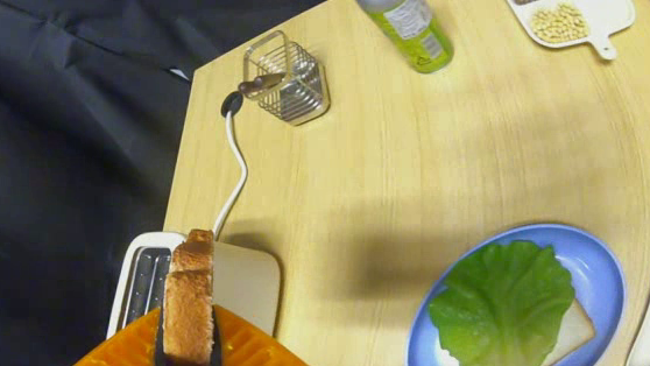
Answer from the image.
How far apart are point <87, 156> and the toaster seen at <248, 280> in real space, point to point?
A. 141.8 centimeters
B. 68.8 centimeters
B.
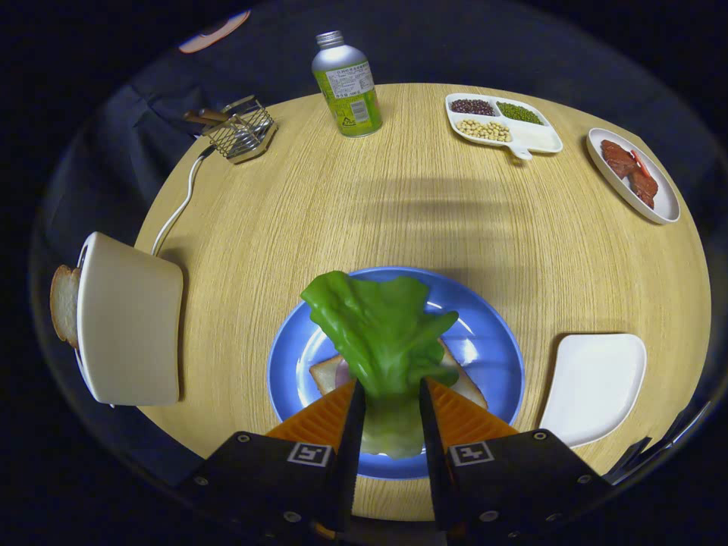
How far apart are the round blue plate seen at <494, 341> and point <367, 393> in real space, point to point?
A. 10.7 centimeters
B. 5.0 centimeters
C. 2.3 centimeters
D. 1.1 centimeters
A.
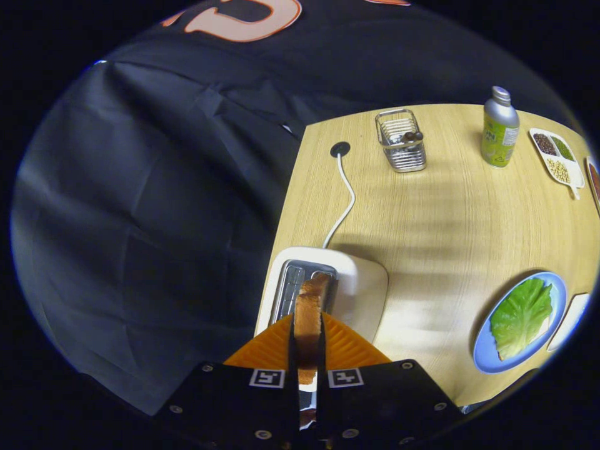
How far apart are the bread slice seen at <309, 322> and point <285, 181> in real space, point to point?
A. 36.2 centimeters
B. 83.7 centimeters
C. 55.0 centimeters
B.
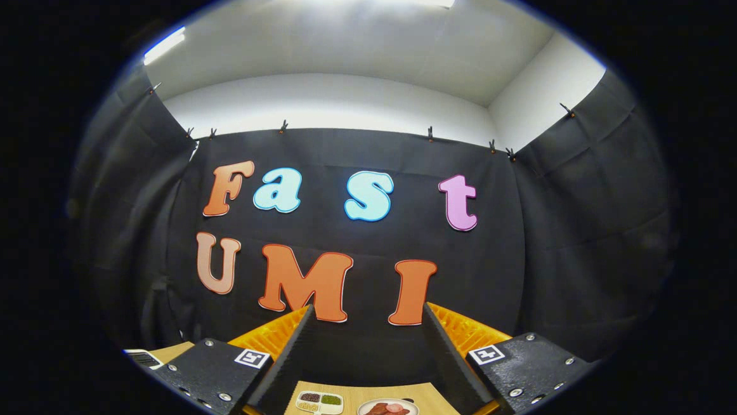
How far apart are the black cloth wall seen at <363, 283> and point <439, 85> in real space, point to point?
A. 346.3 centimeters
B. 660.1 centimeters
A.
